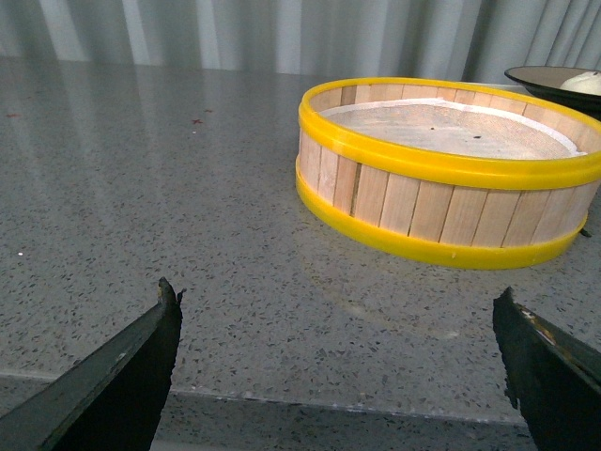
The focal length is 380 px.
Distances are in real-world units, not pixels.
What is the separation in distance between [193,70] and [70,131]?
0.380 metres

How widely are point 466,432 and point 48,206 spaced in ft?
0.943

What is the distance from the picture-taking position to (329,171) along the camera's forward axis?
23.8 centimetres

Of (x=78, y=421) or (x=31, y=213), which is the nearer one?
(x=78, y=421)

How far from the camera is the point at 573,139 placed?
29.3 cm

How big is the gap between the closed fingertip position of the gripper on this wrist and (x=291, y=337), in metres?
0.077

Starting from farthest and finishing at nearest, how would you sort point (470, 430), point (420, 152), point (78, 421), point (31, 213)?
1. point (31, 213)
2. point (420, 152)
3. point (470, 430)
4. point (78, 421)

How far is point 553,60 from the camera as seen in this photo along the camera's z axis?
682 mm

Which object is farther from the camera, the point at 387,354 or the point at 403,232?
the point at 403,232

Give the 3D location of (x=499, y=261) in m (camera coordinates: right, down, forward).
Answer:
(0.116, 0.018, 0.218)

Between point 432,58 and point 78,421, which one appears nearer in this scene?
point 78,421

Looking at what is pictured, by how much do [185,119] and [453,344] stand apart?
15.25 inches

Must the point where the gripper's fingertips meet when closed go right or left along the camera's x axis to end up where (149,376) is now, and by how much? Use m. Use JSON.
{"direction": "left", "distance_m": 0.042}

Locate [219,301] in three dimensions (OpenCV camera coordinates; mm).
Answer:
(-41, 36, 190)

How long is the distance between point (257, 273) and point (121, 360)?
0.138 m

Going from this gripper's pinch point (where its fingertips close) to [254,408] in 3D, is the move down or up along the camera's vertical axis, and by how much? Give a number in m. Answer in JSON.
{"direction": "down", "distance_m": 0.049}

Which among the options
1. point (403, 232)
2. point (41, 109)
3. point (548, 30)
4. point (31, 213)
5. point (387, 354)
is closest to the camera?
point (387, 354)

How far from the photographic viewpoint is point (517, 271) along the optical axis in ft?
0.728

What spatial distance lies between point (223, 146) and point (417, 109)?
201 mm

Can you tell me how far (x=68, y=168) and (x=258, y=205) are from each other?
0.578 ft

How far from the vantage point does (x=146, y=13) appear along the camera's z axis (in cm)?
67.8

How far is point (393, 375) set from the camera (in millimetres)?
157

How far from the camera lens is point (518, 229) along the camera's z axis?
0.685 feet

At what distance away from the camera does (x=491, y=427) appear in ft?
0.468

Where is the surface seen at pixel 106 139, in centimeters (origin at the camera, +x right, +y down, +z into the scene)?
(-19.8, -9.3, 38.0)

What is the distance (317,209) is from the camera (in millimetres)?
259

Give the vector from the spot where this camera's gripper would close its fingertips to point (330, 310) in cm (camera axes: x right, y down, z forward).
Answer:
(0.6, 1.8, 8.6)
